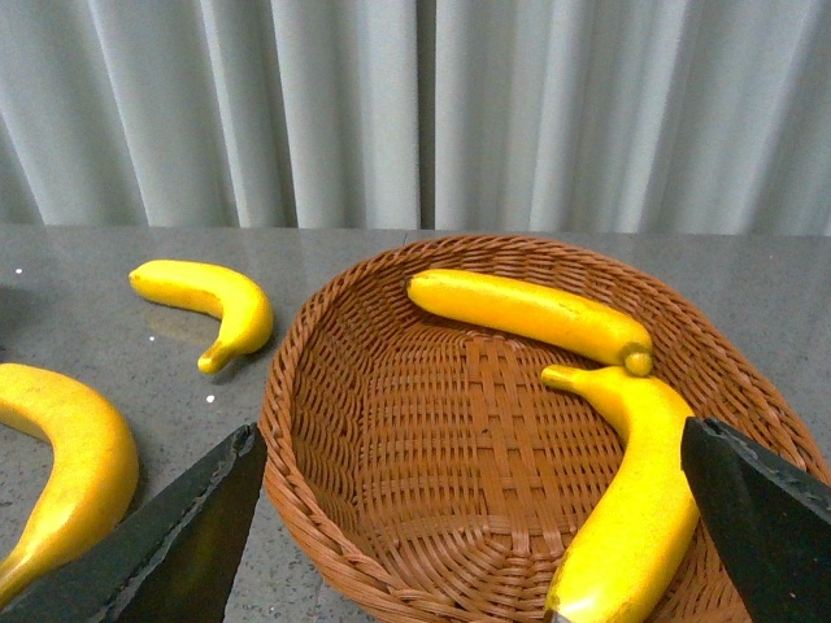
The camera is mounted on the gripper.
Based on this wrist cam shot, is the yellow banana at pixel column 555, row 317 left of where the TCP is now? Nope.
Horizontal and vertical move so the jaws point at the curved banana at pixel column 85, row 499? Left 16.3 cm / down 12.4 cm.
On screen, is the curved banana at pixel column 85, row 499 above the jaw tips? Nope.
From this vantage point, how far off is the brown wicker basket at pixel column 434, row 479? About 27.9 cm.
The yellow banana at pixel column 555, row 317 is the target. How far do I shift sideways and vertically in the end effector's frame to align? Right 8.8 cm / down 11.0 cm.
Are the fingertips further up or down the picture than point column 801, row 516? Up.
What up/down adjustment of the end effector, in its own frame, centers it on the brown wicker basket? Down 14.6 cm.
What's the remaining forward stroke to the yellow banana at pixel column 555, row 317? About 23.6 cm.
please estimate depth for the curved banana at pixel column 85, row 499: About 24.0 cm.
